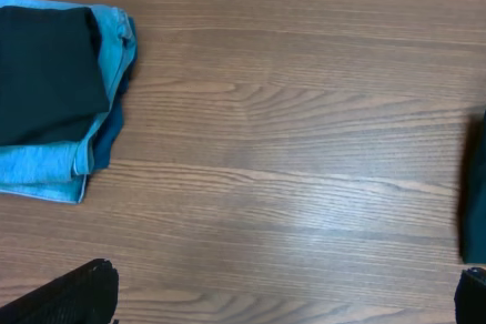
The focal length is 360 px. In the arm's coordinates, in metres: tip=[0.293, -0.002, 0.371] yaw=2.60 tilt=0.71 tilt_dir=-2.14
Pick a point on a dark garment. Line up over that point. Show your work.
Dark garment: at (20, 94)
Going straight down, the gripper lands at: (279, 252)
Offset right in the picture ≈ -0.290 m
Offset up in the picture ≈ 0.165 m
Picture right, in the arm's axes = (cos(yaw), sin(yaw)) = (cos(2.60), sin(2.60)) = (-0.857, 0.516)
Picture up, in the arm's axes = (-sin(yaw), cos(yaw)) = (-0.516, -0.857)
Move = offset right × picture right + offset up × picture up = -0.290 × (-0.857, 0.516) + 0.165 × (-0.516, -0.857) = (0.163, -0.291) m
New position = tip + move = (0.293, -0.002) + (0.163, -0.291) = (0.456, -0.293) m
Length of the move = √(0.163² + (-0.291)²) = 0.334 m
Lined up before the move (within 0.02 m)? 0.334 ≥ 0.02, so no
